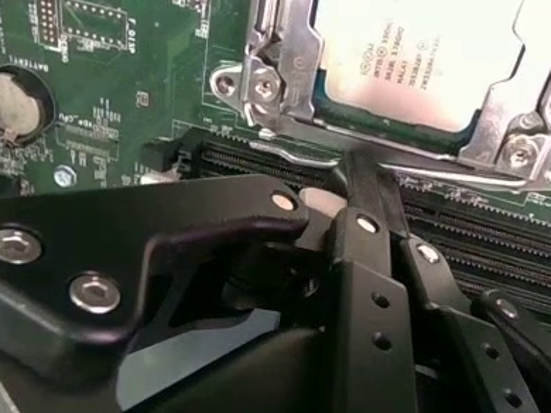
[INFO] camera distance the green motherboard seen at (x=86, y=21) minus the cpu seen at (x=423, y=21): 34mm
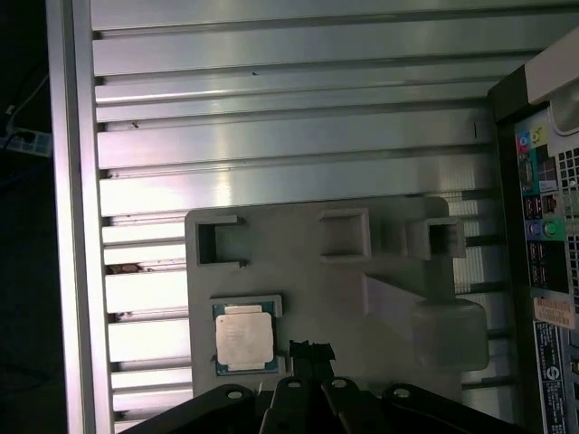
[INFO] camera distance the plate seen at (x=362, y=298) minus the surface at (x=231, y=401): 189mm
